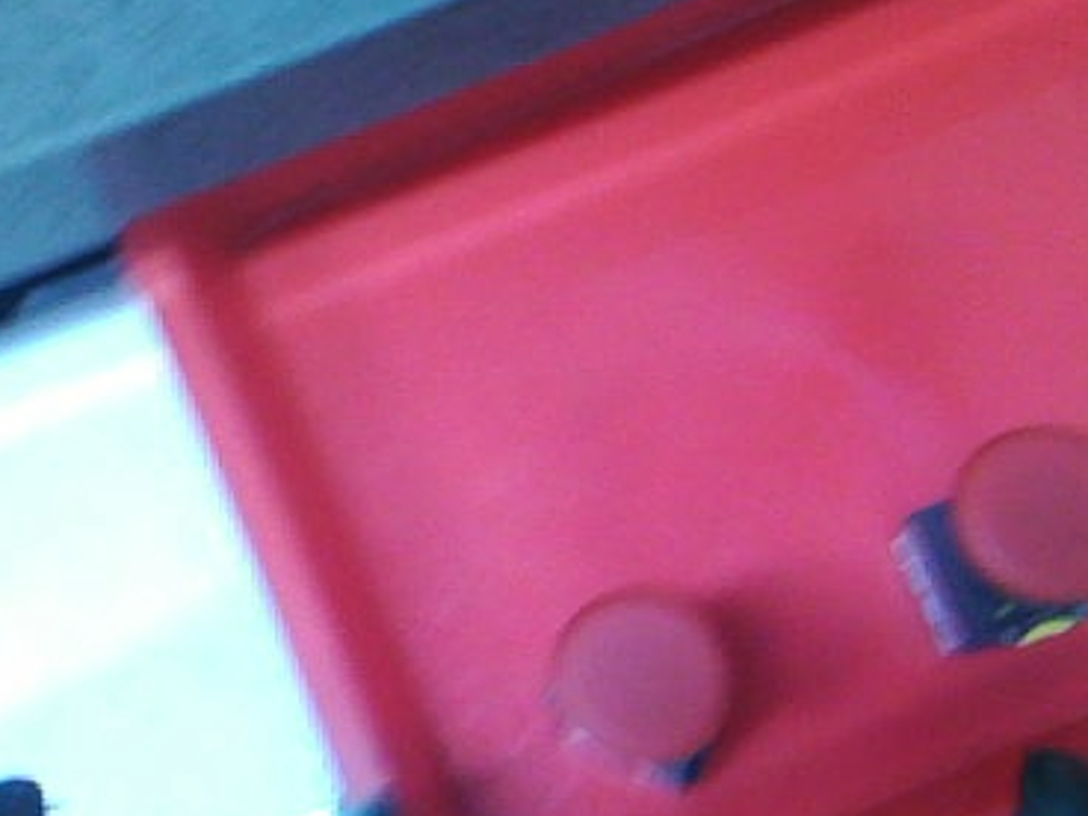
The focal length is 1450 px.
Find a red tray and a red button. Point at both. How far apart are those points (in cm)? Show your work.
Red tray: at (666, 314), depth: about 40.0 cm
Red button: at (1048, 507), depth: about 29.8 cm
Difference across the image: about 8.4 cm
Depth difference = 40.0 - 29.8 = 10.2 cm
Straight-line distance = sqrt(difference across the image^2 + depth difference^2) = sqrt(8.4^2 + 10.2^2) = 13.2 cm
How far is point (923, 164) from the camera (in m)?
0.404
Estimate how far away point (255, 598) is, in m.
0.388
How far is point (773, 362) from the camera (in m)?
0.394
